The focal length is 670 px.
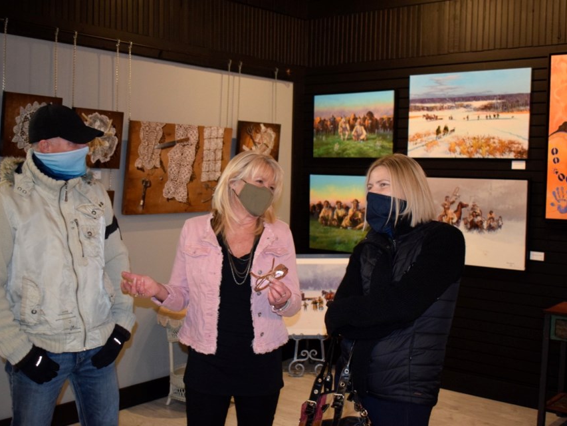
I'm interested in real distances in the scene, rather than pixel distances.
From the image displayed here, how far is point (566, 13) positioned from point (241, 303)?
12.1 feet

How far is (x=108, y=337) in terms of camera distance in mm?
2486

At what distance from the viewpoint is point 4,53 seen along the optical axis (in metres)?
4.14

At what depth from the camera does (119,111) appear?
4.77 meters

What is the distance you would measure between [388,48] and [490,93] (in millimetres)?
1029

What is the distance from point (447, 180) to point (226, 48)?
6.91 feet

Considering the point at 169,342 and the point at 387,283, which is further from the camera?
the point at 169,342

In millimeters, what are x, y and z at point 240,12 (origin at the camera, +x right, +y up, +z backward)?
(-366, 1696, -5664)

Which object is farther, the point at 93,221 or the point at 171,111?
the point at 171,111

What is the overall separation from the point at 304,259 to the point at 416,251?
326 cm

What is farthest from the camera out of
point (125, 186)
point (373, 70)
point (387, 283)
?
point (373, 70)

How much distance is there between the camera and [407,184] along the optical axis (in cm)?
239

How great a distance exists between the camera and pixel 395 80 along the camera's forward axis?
5712 millimetres

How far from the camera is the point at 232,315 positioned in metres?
2.53

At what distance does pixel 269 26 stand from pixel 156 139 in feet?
5.60

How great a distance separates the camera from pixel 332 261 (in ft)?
18.4

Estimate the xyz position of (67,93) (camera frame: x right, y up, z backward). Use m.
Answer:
(-1.45, 0.80, -4.47)

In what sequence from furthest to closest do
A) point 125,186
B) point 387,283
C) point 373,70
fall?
point 373,70
point 125,186
point 387,283

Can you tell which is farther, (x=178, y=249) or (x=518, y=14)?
(x=518, y=14)

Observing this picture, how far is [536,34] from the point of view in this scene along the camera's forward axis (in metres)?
5.01

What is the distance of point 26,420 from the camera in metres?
2.31

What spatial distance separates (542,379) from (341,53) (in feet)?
10.6

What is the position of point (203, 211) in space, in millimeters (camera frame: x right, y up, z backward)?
(-647, 13, -5379)
